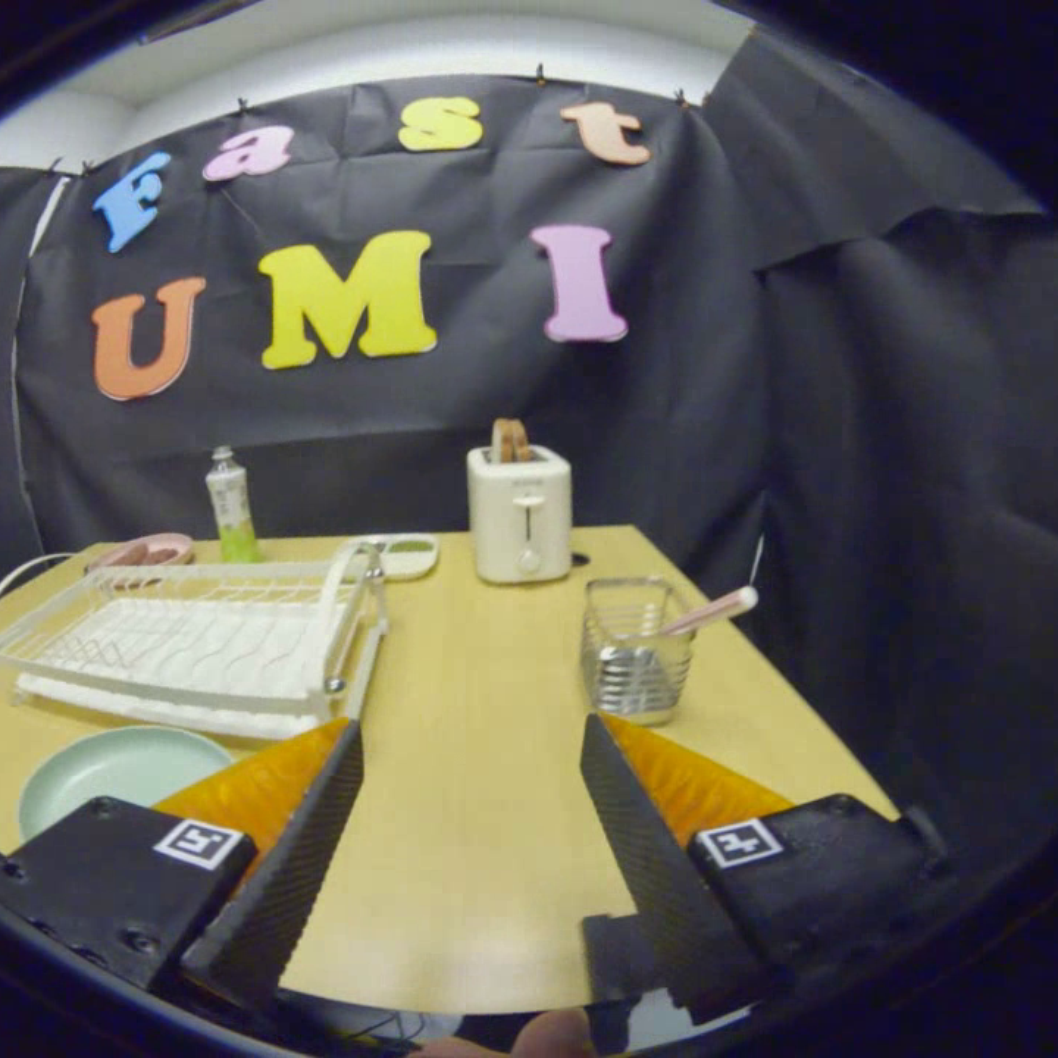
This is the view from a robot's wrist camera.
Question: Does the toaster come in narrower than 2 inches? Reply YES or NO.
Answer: NO.

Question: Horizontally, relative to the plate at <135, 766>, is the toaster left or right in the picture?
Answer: Right.

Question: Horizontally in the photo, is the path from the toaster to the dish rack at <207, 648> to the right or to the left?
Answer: Left.

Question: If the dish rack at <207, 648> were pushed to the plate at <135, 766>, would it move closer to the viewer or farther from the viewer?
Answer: Closer.

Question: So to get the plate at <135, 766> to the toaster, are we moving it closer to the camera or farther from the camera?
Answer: Farther.

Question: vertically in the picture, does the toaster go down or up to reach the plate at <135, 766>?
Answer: Down.

